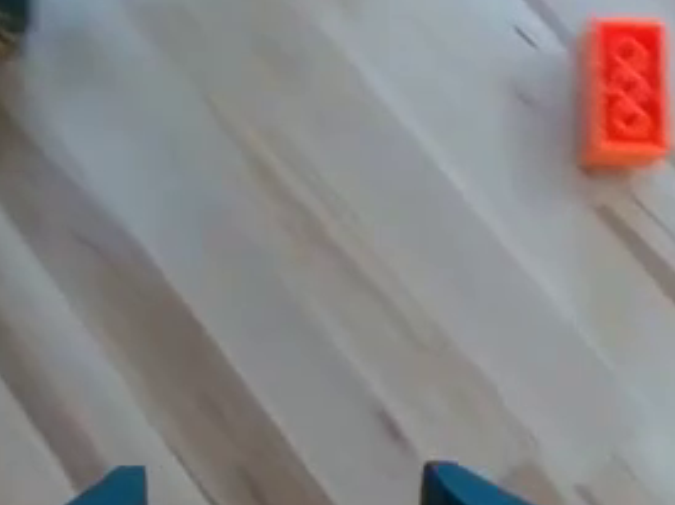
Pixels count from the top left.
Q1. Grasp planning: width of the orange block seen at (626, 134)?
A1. 37mm

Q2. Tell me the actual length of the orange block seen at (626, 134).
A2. 69mm

